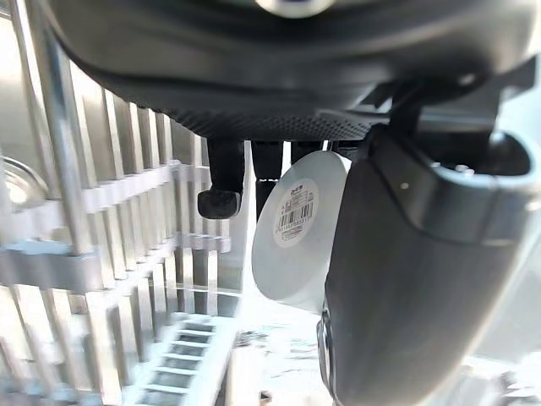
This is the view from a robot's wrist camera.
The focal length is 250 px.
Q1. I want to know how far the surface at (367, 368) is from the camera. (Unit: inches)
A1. About 2.4 in.

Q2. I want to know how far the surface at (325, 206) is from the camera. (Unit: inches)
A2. About 3.4 in.

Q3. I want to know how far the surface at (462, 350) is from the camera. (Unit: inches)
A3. About 2.1 in.

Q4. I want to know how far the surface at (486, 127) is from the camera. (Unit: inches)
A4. About 1.8 in.

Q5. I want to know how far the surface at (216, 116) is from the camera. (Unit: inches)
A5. About 2.9 in.

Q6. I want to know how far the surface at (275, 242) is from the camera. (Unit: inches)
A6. About 4.1 in.

